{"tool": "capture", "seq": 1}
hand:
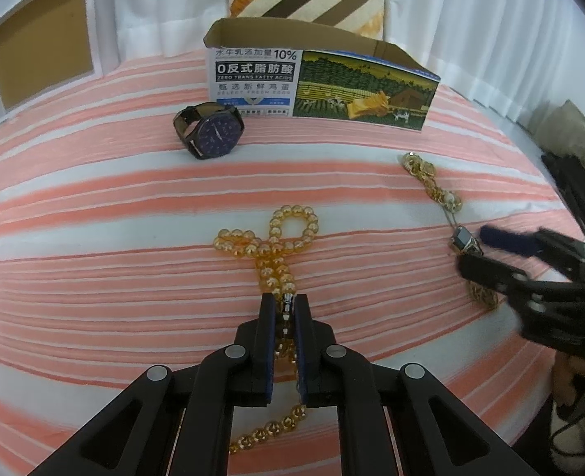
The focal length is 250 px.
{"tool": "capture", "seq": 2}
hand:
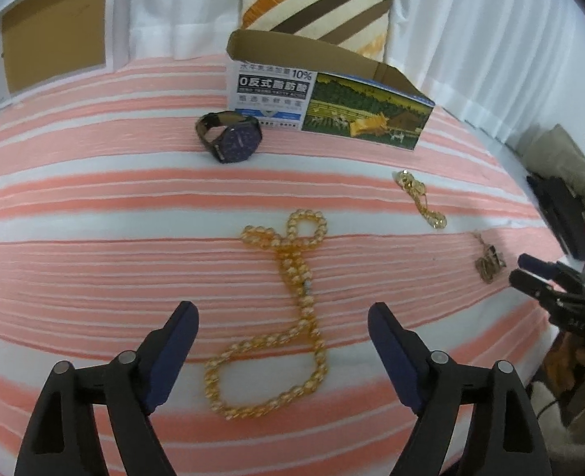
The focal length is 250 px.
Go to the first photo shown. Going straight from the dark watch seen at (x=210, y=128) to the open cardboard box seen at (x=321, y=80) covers 0.128 metres.
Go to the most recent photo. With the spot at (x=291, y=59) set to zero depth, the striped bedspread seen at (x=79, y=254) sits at -0.233 metres.
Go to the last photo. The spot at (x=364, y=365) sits 0.131 metres from the camera.
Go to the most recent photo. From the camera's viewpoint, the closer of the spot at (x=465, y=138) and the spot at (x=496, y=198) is the spot at (x=496, y=198).
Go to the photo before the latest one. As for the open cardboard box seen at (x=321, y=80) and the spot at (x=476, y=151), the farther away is the spot at (x=476, y=151).
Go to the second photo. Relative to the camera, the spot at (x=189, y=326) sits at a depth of 0.095 metres.
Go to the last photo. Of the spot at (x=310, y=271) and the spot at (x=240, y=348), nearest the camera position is the spot at (x=240, y=348).
